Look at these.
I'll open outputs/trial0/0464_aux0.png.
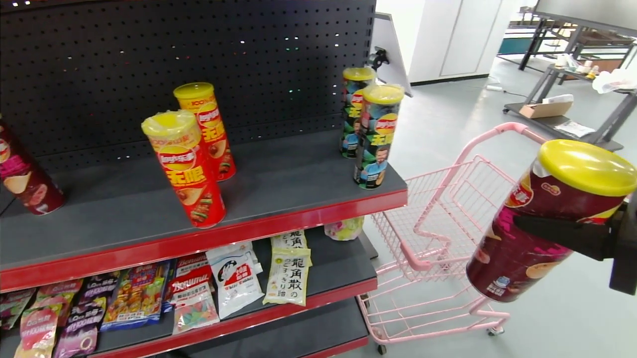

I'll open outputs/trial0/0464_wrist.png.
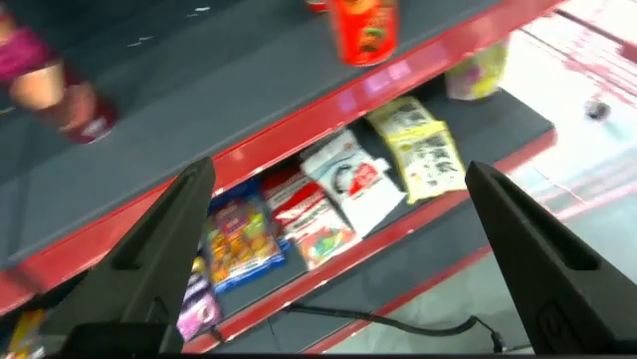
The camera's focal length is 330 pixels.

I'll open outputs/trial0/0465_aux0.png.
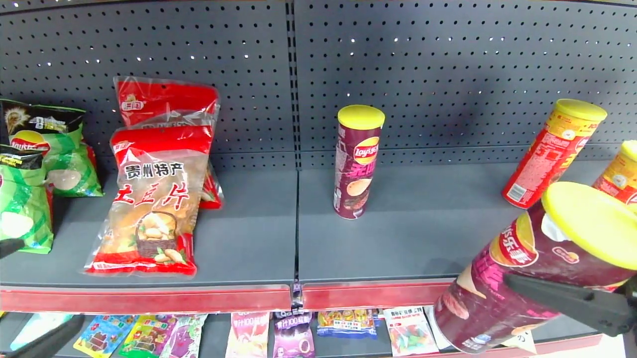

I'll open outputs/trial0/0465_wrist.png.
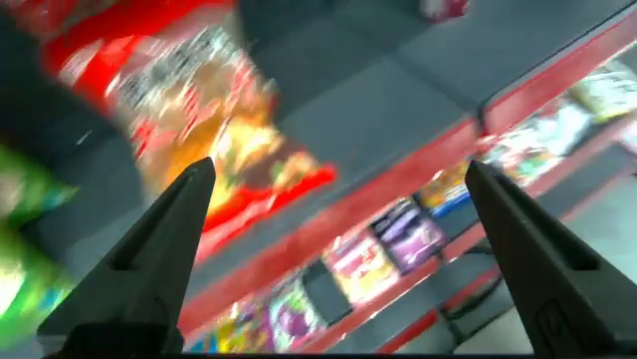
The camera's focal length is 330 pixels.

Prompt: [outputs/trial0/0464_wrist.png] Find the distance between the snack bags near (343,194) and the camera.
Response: Depth: 730 mm.

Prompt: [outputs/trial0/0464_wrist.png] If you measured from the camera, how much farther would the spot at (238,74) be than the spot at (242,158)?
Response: The spot at (238,74) is farther by 64 mm.

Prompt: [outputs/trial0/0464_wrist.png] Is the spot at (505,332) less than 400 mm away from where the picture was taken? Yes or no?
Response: No

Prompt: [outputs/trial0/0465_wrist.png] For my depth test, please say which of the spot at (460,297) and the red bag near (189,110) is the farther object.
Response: The spot at (460,297) is further away.

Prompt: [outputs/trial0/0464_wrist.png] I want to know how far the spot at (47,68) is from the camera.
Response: It's roughly 350 mm from the lens.

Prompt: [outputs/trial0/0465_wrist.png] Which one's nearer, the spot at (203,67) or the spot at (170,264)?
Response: The closer one is the spot at (170,264).

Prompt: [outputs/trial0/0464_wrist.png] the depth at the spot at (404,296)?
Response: I'd estimate 1007 mm.

